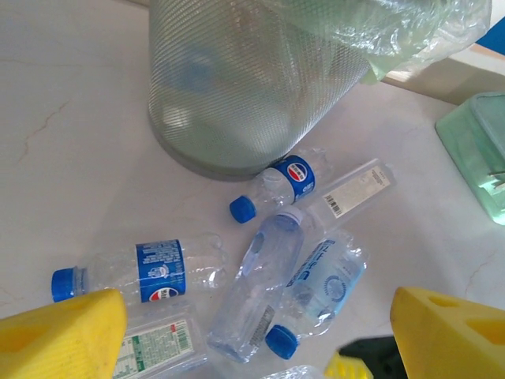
Prompt: If the photo were cut along a vertical line running between the Pepsi bottle at (150, 272) and the tall bluish bottle at (264, 284), which piece would hold the Pepsi bottle at (150, 272), the right or left one? Return JSON.
Response: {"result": "left"}

Prompt: Scanning the photo from the right edge inward, does the Pepsi bottle at (150, 272) show up earlier than the tall bluish bottle at (264, 284)? Return JSON.
Response: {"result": "no"}

